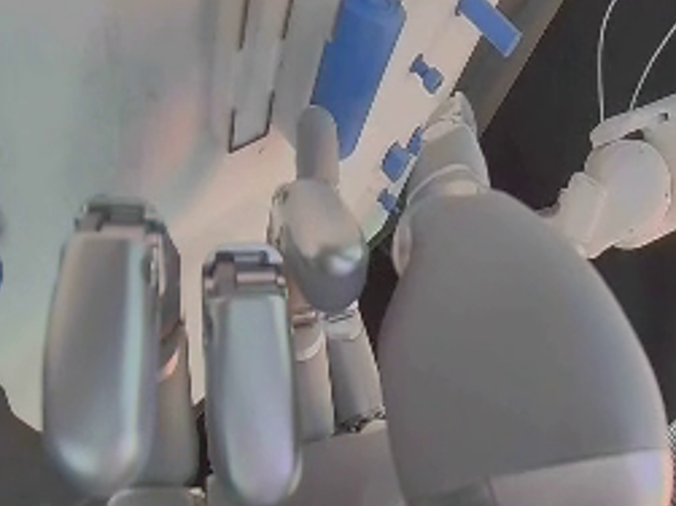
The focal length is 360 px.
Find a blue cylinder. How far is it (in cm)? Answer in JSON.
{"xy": [367, 25], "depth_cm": 12.1}
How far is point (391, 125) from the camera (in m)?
0.267
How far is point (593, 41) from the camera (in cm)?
59.4
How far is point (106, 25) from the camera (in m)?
0.070
